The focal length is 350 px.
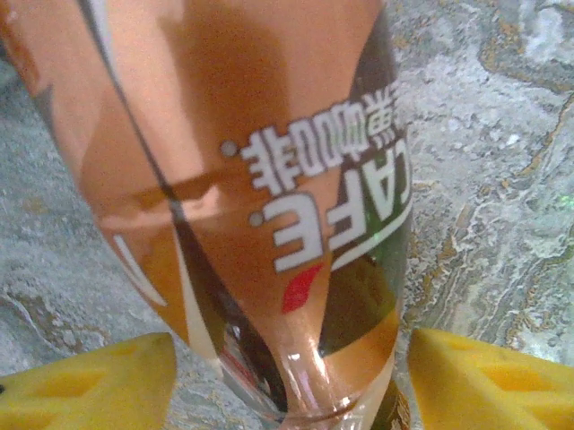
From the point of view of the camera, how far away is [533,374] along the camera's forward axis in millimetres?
66

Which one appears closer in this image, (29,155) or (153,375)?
(153,375)

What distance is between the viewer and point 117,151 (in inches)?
1.83

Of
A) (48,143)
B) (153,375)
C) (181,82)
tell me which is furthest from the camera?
(48,143)

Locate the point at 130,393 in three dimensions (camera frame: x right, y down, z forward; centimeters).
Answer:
(-3.0, 3.4, 6.6)

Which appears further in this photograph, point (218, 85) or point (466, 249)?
point (466, 249)

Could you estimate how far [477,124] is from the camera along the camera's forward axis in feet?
0.282

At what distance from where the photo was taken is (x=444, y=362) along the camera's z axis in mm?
71

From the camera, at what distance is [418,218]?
94 millimetres

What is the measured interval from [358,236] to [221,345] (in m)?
0.029

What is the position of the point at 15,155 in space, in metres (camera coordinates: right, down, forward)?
(-0.088, -0.019, 0.112)

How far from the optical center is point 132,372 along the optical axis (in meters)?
0.069

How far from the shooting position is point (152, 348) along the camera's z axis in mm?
80

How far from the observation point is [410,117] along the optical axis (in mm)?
88

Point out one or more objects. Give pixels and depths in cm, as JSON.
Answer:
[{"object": "amber bottle", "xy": [269, 197], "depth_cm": 4.7}]

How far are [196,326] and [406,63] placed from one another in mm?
77

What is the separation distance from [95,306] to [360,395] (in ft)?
0.317
